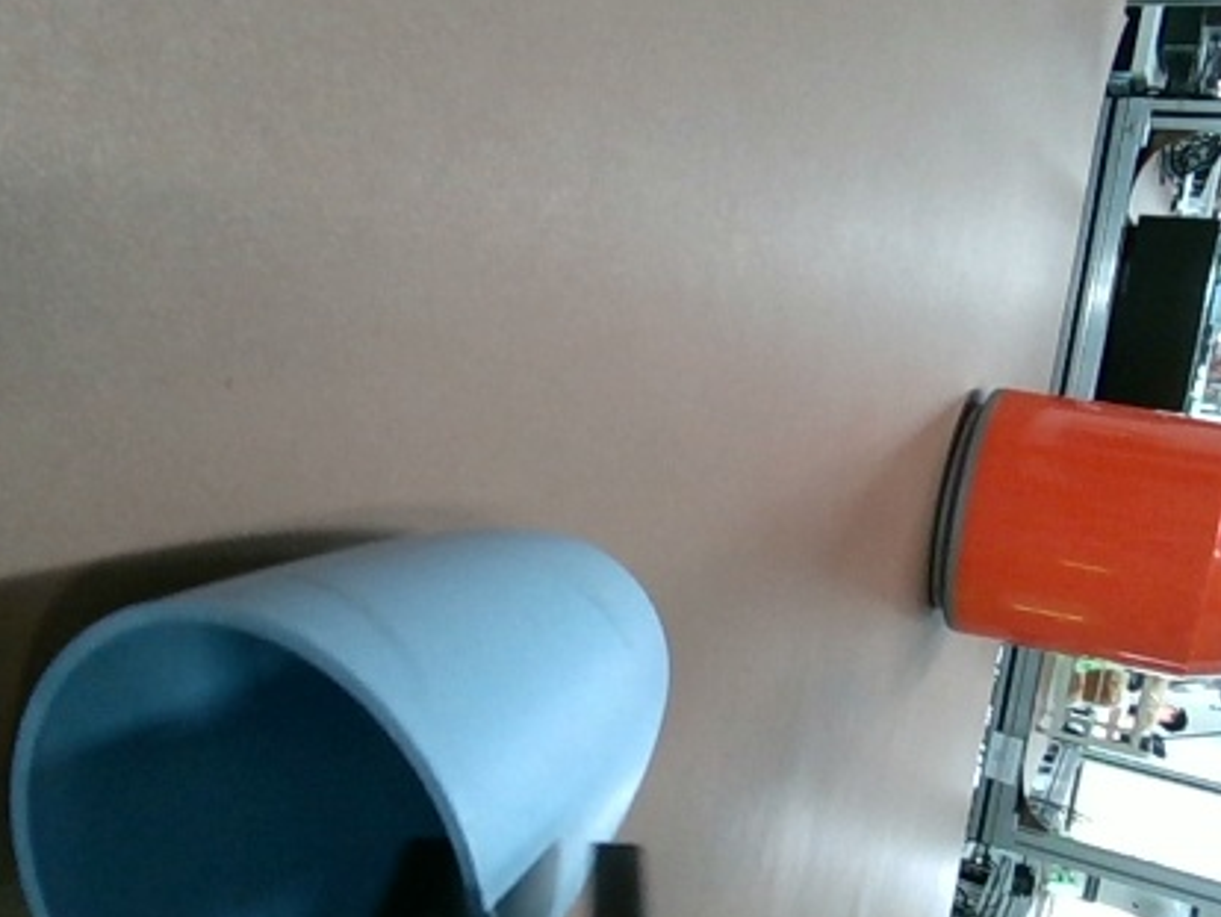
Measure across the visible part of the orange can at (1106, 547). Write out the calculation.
Real size ~ 15.4 cm
Edges: (1085, 651), (1134, 412)
Size in pixels = sqrt((1134 - 1085)**2 + (651 - 412)**2) = 244 px
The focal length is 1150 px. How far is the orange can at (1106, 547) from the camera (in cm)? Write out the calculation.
Depth = focal length * real size / size in pixels = 1150 * 15.4 / 244 = 72.6 cm
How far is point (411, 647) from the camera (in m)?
0.151
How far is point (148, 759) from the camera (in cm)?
17.5
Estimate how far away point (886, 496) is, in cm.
61.7
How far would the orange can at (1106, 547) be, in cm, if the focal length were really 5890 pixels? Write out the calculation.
Depth = focal length * real size / size in pixels = 5890 * 15.4 / 244 = 371.7 cm
